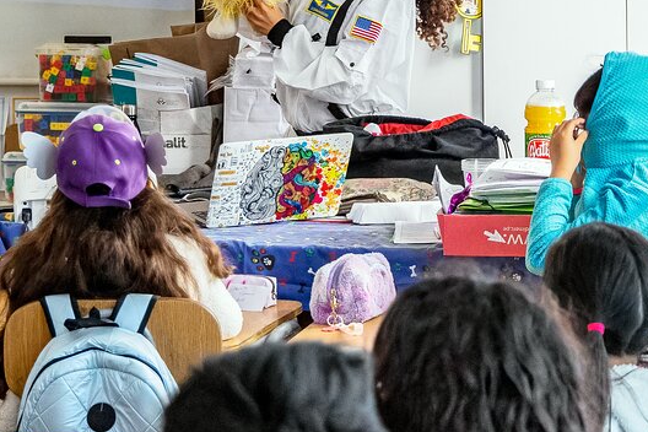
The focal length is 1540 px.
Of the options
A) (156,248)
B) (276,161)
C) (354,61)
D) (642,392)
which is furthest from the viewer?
(354,61)

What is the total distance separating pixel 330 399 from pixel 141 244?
1.51 metres

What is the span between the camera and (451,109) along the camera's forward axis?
4.72 metres

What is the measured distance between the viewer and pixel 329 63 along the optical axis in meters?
4.35

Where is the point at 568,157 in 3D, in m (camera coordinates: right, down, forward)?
(0.43, -0.10, 2.77)

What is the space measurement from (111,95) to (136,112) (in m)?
0.43

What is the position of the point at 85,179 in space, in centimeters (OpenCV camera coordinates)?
(-39, -6, 252)

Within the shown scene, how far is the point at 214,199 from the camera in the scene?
134 inches

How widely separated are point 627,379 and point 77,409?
34.0 inches

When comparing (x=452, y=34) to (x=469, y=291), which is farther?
(x=452, y=34)

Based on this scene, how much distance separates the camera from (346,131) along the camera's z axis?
3994 mm

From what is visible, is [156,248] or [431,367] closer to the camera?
[431,367]

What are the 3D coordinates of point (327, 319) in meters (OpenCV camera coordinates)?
(0.00, 0.19, 2.87)

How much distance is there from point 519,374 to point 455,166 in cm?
270

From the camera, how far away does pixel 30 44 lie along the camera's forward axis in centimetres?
524

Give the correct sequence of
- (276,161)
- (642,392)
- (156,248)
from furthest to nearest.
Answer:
(276,161), (156,248), (642,392)

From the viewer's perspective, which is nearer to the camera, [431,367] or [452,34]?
[431,367]

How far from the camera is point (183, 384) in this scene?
1.10m

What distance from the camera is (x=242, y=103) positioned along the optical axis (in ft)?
13.5

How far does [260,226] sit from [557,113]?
0.82 metres

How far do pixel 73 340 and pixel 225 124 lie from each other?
1.85 meters

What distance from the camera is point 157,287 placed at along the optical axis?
252cm

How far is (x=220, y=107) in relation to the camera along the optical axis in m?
4.28
